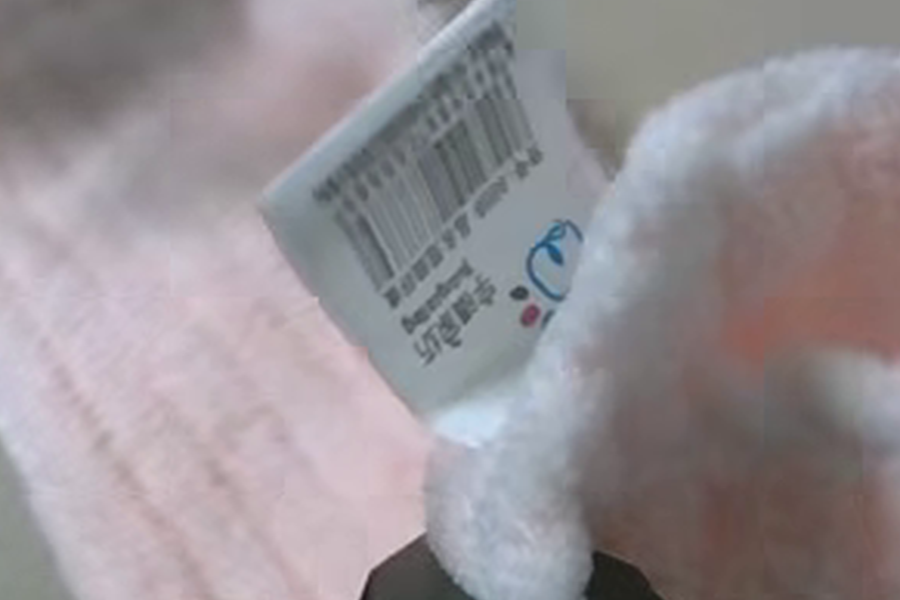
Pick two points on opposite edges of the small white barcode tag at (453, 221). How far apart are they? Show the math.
Actual size ≈ 2.9 cm
Opposite edges: (341, 326), (570, 113)
Size in pixels = √((570 − 341)² + (326 − 113)²) = 313 px
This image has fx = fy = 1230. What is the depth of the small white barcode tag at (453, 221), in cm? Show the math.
Distance = focal length × actual size ÷ size in pixels = 1230 × 2.9 ÷ 313 = 11.4 cm
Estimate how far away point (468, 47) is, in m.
0.108
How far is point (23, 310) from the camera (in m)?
0.231
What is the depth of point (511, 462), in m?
0.081
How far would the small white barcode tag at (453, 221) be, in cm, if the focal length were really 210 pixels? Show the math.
Distance = focal length × actual size ÷ size in pixels = 210 × 2.9 ÷ 313 = 1.9 cm
